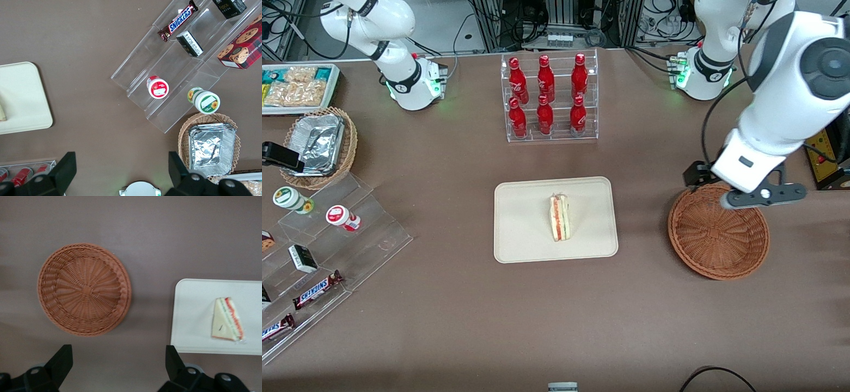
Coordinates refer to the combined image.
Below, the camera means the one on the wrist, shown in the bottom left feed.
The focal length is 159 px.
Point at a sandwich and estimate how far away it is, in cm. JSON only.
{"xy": [226, 325], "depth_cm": 55.6}
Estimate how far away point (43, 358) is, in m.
0.596
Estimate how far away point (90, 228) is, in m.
0.505
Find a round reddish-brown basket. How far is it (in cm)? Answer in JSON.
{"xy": [84, 289], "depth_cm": 52.9}
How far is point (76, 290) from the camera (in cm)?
53.1
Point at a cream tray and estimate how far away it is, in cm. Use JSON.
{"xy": [192, 318], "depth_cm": 55.3}
